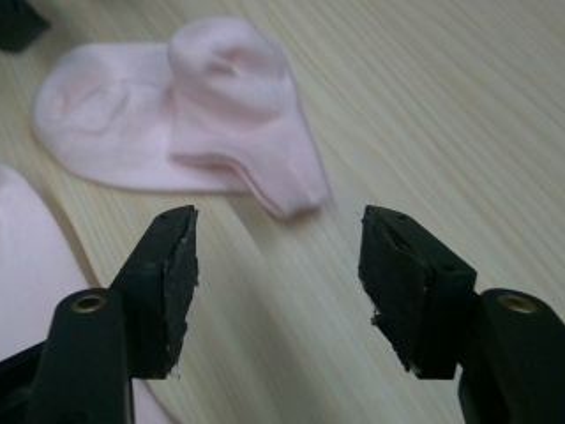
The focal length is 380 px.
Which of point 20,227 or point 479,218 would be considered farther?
point 479,218

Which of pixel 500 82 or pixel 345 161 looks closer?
pixel 345 161

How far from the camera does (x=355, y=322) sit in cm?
15.6

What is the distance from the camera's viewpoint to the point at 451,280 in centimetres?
7.2

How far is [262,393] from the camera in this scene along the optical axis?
14.1 cm

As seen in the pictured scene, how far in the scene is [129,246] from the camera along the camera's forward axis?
0.15 meters

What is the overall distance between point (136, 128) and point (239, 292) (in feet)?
0.29

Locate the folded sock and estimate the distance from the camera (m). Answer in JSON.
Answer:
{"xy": [191, 124], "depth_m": 0.174}

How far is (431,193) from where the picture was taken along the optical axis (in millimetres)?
184

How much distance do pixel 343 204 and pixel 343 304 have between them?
4.4 cm

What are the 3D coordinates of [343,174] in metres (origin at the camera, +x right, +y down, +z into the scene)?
(0.027, -0.017, 0.180)

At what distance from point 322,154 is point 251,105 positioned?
40 millimetres

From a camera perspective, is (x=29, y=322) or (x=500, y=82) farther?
(x=500, y=82)

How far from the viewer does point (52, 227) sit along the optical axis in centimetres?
13.9

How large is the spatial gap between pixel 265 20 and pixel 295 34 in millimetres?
18

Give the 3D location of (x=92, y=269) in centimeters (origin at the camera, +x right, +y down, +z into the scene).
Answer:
(-7.5, 2.3, 14.5)

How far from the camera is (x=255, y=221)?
16.4 cm

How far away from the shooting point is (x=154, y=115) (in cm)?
17.4
